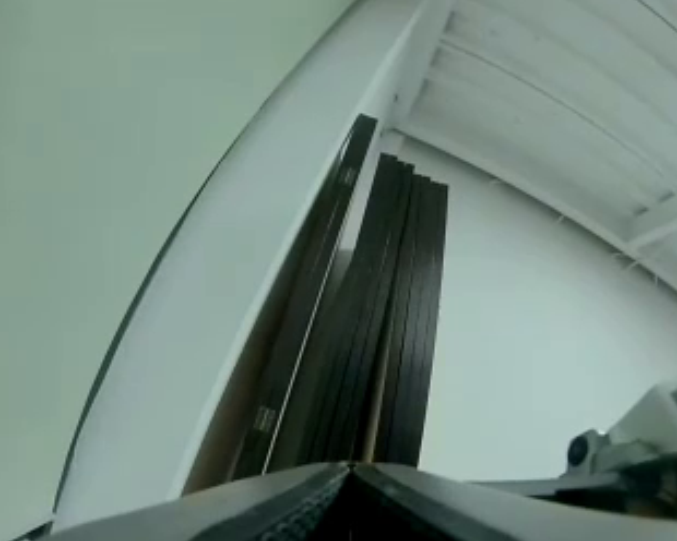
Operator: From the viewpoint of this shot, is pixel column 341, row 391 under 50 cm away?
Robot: No
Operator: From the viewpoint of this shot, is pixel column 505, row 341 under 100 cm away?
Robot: No
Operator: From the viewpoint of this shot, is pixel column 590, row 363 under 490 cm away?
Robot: Yes
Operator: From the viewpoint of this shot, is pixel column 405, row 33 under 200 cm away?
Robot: Yes
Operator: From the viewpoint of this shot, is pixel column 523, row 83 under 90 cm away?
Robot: No
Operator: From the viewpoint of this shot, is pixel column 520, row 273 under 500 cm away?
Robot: Yes
